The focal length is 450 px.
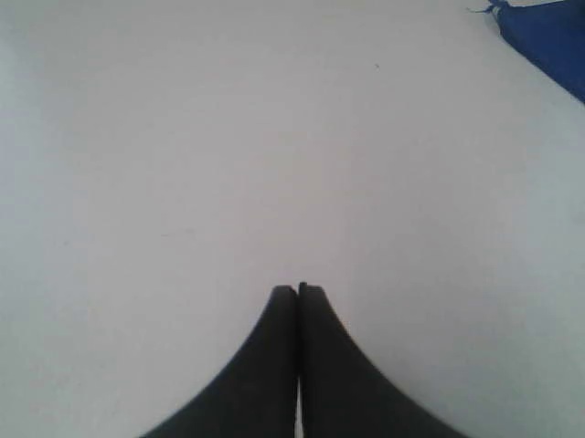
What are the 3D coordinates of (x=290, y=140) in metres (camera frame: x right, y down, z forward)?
(-0.001, -0.043, 0.331)

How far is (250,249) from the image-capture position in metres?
0.265

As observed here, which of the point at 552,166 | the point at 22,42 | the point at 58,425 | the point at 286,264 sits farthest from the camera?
the point at 22,42

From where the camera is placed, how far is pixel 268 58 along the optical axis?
0.408m

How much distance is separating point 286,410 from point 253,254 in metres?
0.198

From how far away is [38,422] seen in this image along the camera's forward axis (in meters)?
0.202

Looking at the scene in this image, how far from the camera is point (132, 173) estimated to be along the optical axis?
309mm

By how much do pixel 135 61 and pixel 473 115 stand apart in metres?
0.292

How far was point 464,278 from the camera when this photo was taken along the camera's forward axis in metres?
0.251

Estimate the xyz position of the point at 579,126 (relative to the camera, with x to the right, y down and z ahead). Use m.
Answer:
(0.216, -0.054, 0.341)

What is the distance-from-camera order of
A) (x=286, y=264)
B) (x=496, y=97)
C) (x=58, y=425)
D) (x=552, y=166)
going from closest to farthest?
(x=58, y=425), (x=286, y=264), (x=552, y=166), (x=496, y=97)

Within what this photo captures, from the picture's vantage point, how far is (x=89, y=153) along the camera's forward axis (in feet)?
1.061

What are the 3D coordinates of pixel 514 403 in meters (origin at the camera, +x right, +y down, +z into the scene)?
(0.101, 0.093, 0.206)

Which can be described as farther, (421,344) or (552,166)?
(552,166)

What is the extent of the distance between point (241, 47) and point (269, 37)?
1.20 inches

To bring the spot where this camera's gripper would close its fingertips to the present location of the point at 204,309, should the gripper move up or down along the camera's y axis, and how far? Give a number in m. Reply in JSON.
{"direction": "down", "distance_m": 0.027}

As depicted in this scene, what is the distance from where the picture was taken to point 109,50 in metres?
0.419

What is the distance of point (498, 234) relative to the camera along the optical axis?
272mm

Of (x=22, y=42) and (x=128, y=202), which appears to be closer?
(x=128, y=202)

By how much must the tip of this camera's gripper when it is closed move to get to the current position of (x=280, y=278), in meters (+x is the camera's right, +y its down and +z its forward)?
(-0.008, 0.013, 0.132)

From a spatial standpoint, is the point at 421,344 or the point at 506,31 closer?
the point at 421,344

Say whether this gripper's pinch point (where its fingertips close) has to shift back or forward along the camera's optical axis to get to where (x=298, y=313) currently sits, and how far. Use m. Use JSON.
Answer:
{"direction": "back", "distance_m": 0.021}

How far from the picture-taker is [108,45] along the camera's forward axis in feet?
1.395

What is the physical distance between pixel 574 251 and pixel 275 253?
17.3 centimetres

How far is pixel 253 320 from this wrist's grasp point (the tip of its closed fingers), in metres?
0.121

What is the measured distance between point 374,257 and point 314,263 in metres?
0.035

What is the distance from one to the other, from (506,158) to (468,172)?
0.110 ft
